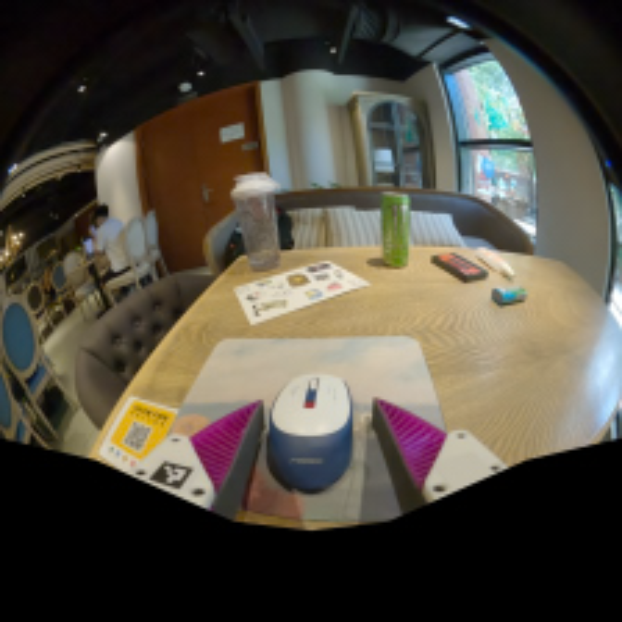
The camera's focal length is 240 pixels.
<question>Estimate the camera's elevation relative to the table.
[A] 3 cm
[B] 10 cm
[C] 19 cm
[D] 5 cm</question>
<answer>C</answer>
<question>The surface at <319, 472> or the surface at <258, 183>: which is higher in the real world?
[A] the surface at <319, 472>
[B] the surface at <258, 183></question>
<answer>B</answer>
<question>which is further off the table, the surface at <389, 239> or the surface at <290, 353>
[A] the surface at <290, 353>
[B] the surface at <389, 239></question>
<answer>B</answer>
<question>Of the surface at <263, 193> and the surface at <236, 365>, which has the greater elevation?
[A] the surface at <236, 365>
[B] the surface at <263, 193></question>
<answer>B</answer>
